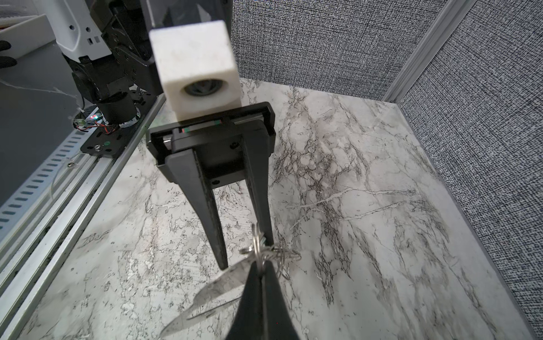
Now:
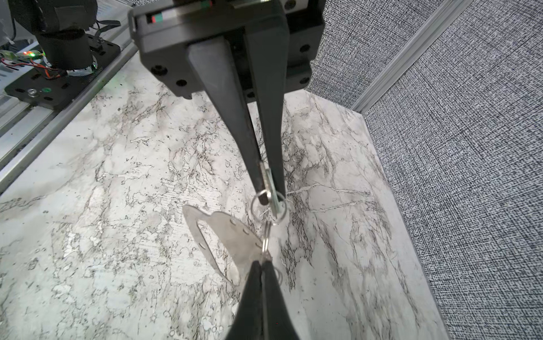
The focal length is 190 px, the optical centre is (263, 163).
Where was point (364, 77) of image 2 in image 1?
[393, 63]
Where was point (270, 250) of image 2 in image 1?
[302, 263]
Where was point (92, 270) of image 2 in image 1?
[148, 290]
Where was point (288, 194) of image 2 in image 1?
[317, 203]
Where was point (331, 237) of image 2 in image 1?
[370, 245]
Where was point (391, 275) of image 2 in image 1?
[453, 285]
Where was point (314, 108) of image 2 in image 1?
[338, 108]
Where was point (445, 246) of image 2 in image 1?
[528, 246]
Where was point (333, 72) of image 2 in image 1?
[355, 66]
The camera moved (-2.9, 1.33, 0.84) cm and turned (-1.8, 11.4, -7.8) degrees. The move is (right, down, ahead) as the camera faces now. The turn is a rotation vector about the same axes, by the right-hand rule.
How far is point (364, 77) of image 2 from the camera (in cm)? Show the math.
Match in image 1: (393, 63)
Lens distortion: small, but non-square pixels can throw off triangulation
Estimated depth ≈ 67.5 cm
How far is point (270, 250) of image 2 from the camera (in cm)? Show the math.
Match in image 1: (302, 263)
Lens distortion: small, but non-square pixels can throw off triangulation
Estimated depth ≈ 30.9 cm
